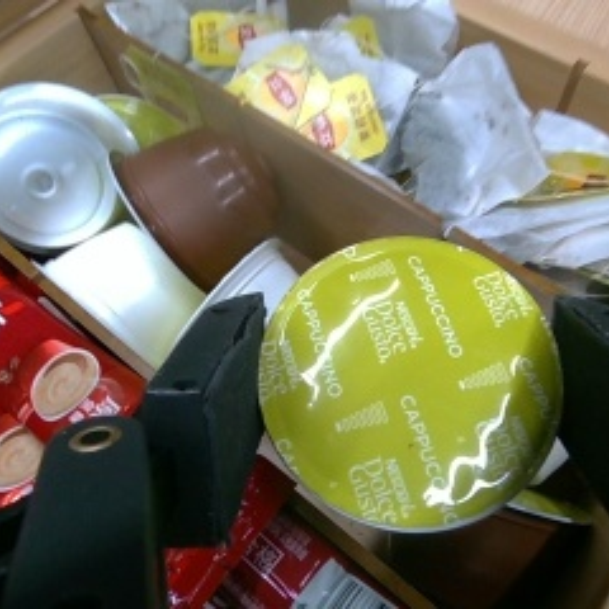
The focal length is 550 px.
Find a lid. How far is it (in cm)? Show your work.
Pixel: (409, 374)
Edge pixels: (260, 383), (559, 383)
Size in pixels = 559 - 260 = 299 px
True size ≈ 4.6 cm
Depth = focal length × true size / size in pixels = 550 × 4.6 / 299 = 8.5 cm
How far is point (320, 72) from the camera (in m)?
0.176
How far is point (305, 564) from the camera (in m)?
0.103
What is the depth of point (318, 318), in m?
0.087
